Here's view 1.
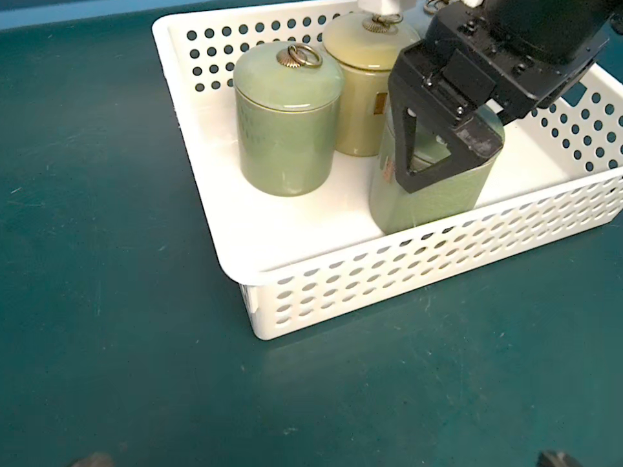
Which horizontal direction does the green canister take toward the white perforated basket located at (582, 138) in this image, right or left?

right

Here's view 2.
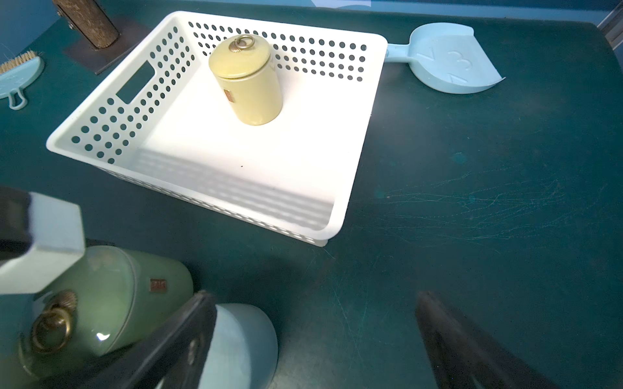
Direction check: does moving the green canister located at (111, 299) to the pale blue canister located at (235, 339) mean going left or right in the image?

right

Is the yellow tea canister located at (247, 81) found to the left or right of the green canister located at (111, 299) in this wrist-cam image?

right

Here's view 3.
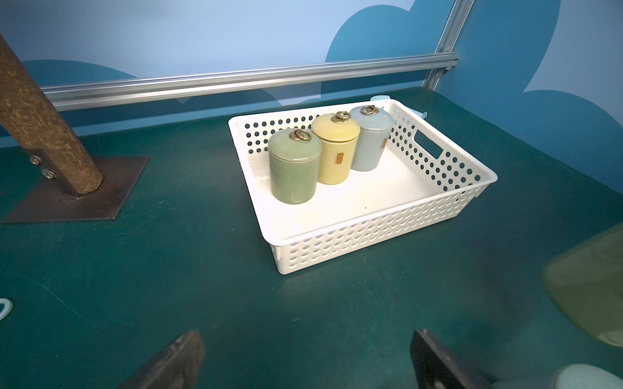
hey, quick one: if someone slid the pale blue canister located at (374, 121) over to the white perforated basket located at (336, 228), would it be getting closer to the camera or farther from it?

closer

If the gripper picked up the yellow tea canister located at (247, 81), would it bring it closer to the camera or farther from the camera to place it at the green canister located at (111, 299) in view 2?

closer

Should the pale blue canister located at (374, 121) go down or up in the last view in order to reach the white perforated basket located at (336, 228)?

down

